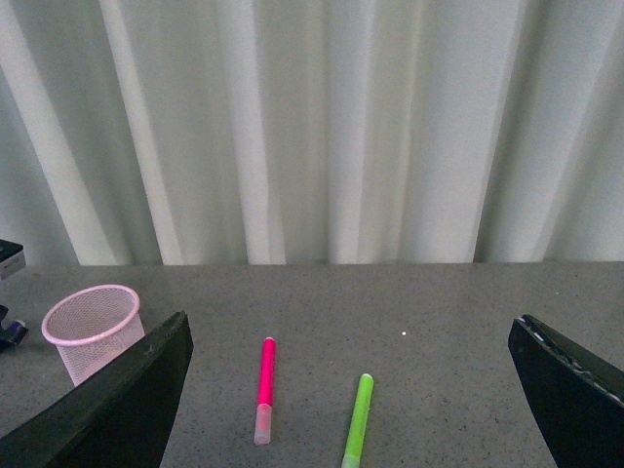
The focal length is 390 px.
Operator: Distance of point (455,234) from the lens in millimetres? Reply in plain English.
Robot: The distance between the lens and point (455,234) is 622 mm.
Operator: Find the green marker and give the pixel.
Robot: (360,414)
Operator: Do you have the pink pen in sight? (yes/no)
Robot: yes
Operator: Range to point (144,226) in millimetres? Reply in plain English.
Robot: Point (144,226) appears at a camera distance of 671 mm.
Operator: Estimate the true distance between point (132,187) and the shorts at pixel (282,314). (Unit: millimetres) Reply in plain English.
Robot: I can't tell, because I don't see any shorts.
